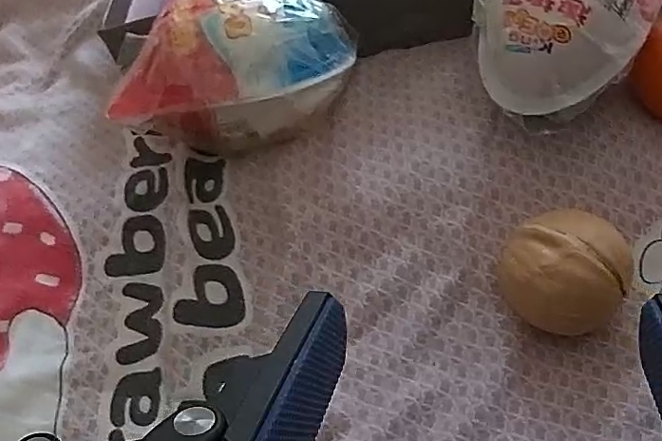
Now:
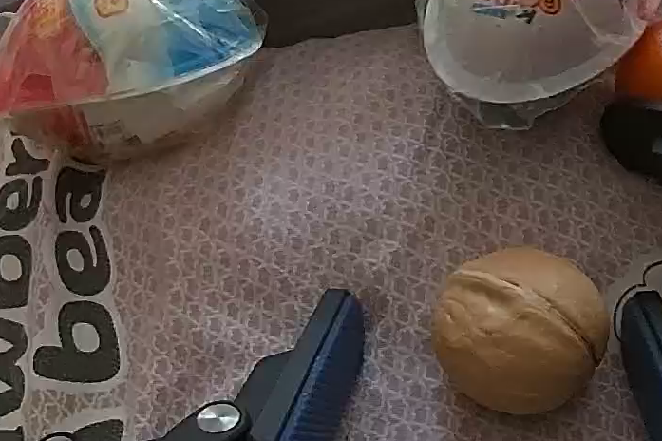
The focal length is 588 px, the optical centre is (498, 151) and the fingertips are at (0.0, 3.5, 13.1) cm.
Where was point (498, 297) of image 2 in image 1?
[551, 243]
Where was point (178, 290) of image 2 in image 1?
[295, 250]
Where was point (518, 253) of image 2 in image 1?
[564, 213]
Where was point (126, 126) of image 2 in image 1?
[249, 124]
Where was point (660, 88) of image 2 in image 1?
out of view
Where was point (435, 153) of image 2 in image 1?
[497, 140]
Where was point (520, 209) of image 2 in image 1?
[564, 182]
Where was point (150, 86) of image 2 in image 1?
[273, 92]
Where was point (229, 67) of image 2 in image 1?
[334, 77]
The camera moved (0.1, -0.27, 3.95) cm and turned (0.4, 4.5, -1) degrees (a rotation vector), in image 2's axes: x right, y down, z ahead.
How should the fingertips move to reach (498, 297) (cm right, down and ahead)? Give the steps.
In image 1: (551, 243)
Lens distortion: small
Corrected for the turn = (551, 243) rotated by (-0.4, -4.5, 1) degrees = (503, 247)
Shift in y = 247 - 297 = -50 px
Pixels from centre = 247 - 151 = 96 px
Depth = (focal length * move down - pixels from centre * move ahead) / shift = (588 * (-0.27) - 96 * 3.95) / (-50) = (-158.76 - 379.2) / (-50) = -537.96 / (-50) = 10.8 cm
Right of the camera = (x - centre x) * depth / focal length = (498 - 498) * 10.8 / 588 = 0.0 cm
Down from the camera = (y - centre y) * depth / focal length = (297 - 151) * 10.8 / 588 = 2.7 cm
From the fingertips = (right, down, depth) - fingertips = (0.0, 2.7, 10.8) - (0.0, 3.5, 13.1) = (0.0, -0.8, -2.3) cm
If I closed now, would that point be between the fingertips? maybe
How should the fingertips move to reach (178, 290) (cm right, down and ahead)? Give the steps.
In image 1: (295, 250)
Lens distortion: too large to triangulate
Depth ~ 11.6 cm
Right of the camera ~ -7.2 cm
Down from the camera ~ 3.1 cm
From the fingertips = (right, down, depth) - fingertips = (-7.2, 3.1, 11.6) - (0.0, 3.5, 13.1) = (-7.2, -0.4, -1.5) cm
If I closed now, would that point be between the fingertips? no
